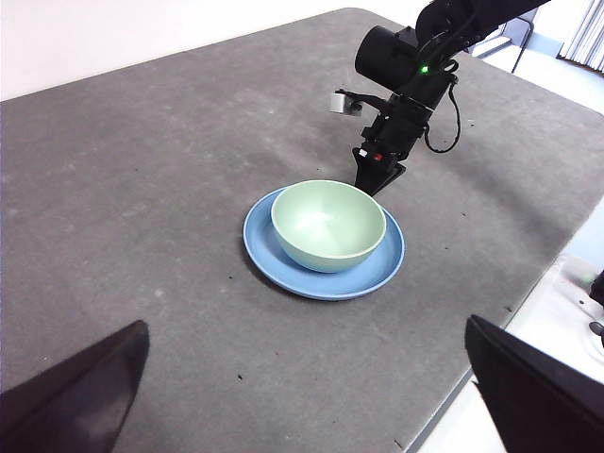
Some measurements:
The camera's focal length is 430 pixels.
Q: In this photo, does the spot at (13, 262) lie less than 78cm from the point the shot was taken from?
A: Yes
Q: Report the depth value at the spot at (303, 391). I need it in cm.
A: It's roughly 41.5cm from the lens.
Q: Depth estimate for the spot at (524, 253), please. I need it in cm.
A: I'd say 58.0cm.
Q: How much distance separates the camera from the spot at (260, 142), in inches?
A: About 27.5in.
